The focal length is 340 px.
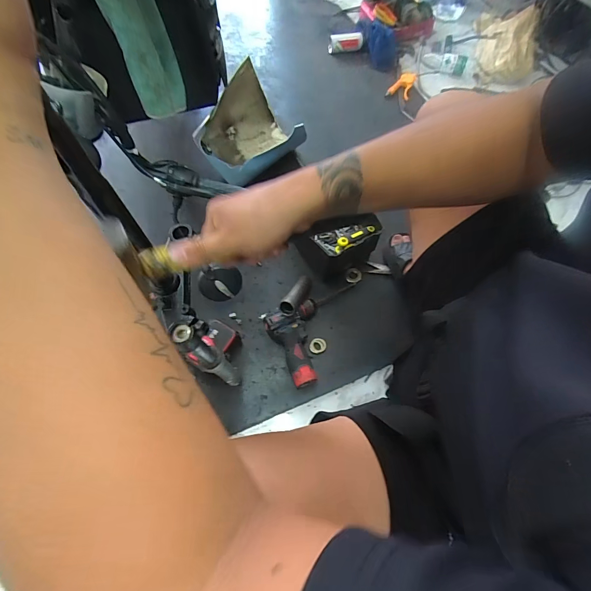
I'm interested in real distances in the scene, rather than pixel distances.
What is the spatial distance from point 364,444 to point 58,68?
0.719 metres

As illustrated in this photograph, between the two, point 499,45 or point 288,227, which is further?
point 499,45

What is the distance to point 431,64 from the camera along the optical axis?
1.424 metres

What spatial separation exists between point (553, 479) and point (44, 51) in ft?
2.538

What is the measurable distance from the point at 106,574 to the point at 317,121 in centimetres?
139.6

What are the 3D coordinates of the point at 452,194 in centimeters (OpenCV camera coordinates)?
(16.5, -10.6, 36.0)

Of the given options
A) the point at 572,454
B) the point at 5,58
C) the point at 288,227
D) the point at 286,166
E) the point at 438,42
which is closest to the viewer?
the point at 572,454

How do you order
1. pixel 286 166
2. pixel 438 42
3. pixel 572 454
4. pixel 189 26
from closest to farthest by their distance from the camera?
pixel 572 454, pixel 189 26, pixel 286 166, pixel 438 42

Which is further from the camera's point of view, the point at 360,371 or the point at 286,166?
the point at 286,166

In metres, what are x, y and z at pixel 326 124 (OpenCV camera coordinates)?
(0.116, -0.642, 1.291)

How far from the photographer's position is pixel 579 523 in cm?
11.6

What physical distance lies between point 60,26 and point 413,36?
1.537m

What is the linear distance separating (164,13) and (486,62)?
137.8 cm

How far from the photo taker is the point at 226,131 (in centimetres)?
109.1

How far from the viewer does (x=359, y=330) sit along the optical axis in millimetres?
877

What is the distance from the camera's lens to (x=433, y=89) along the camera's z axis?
1.370 m

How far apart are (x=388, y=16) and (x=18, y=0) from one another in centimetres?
183.2

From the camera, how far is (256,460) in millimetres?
292

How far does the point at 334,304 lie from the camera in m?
0.899

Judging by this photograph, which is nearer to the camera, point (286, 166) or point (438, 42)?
point (286, 166)

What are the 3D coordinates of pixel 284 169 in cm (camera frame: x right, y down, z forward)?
(-3.6, -40.3, 109.3)

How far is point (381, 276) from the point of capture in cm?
94.6

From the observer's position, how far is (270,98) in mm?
1300
